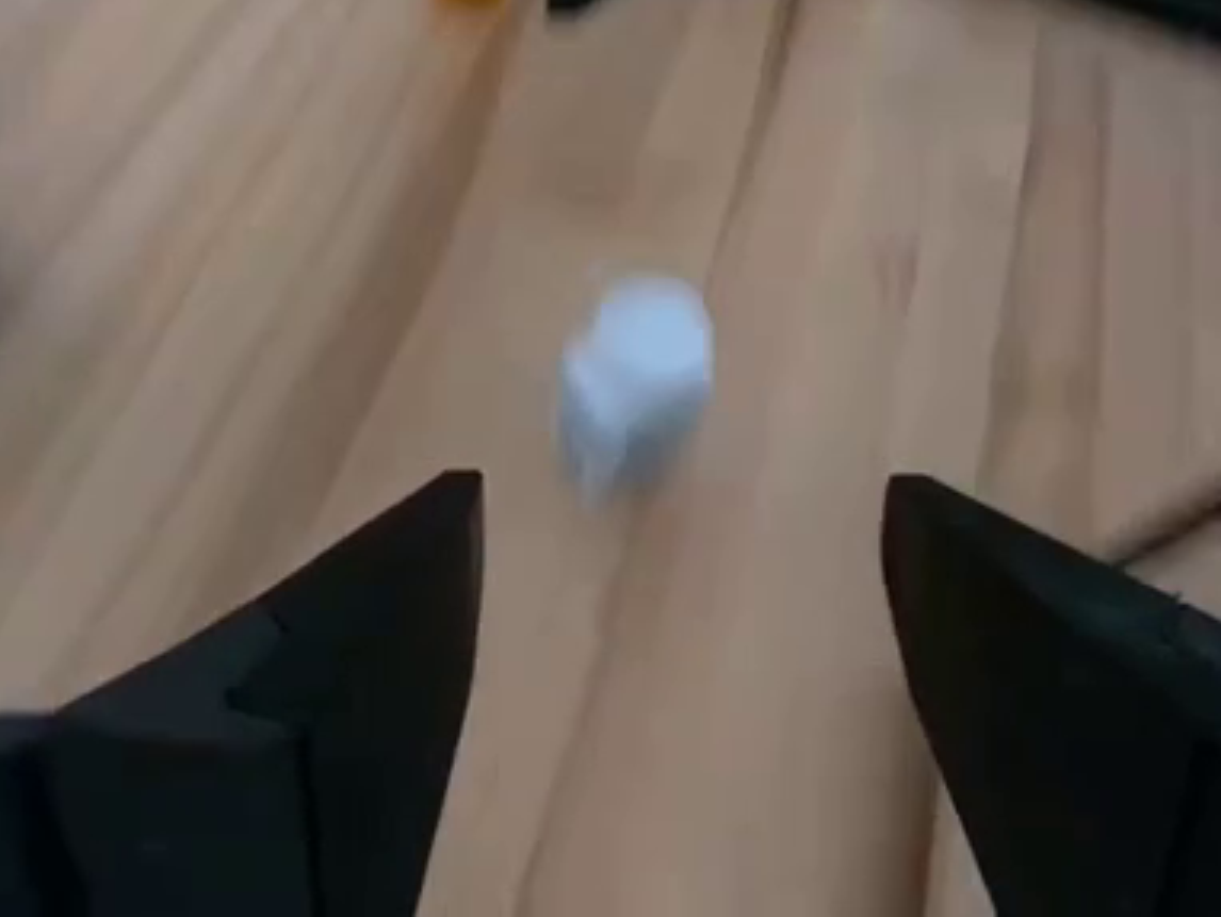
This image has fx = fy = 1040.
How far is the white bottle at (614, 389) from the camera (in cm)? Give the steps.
Physical span ≈ 5.2 cm
Edges: (560, 389), (711, 389)
Span in pixels = 711 − 560 = 151 px
Depth = focal length × physical span / span in pixels = 1040 × 5.2 / 151 = 35.8 cm
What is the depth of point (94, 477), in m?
0.375
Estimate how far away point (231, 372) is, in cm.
40.4
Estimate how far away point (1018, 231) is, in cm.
50.8
